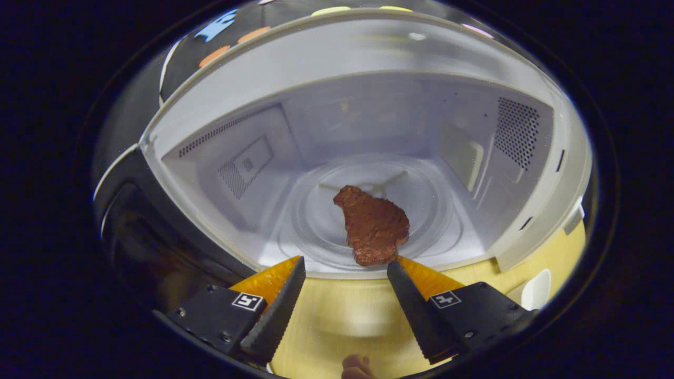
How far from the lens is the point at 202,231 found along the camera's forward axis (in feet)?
0.38

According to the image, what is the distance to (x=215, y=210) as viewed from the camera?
133 mm

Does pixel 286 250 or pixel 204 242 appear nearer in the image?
pixel 204 242

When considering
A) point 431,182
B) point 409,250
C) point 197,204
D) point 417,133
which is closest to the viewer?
point 197,204

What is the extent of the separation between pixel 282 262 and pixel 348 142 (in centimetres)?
28.0

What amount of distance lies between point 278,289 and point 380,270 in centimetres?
10.6

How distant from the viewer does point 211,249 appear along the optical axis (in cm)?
12.0

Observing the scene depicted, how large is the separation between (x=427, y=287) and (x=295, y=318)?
17.0 centimetres

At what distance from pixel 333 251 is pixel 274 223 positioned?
102mm

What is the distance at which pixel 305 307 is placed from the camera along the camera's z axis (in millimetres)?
163

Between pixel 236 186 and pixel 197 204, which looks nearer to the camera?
pixel 197 204

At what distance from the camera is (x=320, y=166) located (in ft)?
1.11

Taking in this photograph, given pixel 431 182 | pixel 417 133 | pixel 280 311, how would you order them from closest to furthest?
1. pixel 280 311
2. pixel 431 182
3. pixel 417 133

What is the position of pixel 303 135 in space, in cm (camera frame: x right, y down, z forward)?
(-7.1, -13.4, 31.8)

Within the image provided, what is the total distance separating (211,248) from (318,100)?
301mm

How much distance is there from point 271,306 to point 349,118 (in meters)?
0.33

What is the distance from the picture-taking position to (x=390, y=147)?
1.056 ft

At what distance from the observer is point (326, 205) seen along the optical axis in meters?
0.25

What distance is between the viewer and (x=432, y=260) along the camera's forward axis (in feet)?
0.48

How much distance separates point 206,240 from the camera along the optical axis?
116 mm

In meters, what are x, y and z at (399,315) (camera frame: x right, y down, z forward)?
(0.070, 0.158, 0.135)

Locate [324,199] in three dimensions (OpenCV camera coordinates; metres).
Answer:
(-0.022, 0.011, 0.257)

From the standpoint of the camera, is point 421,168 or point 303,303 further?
point 421,168
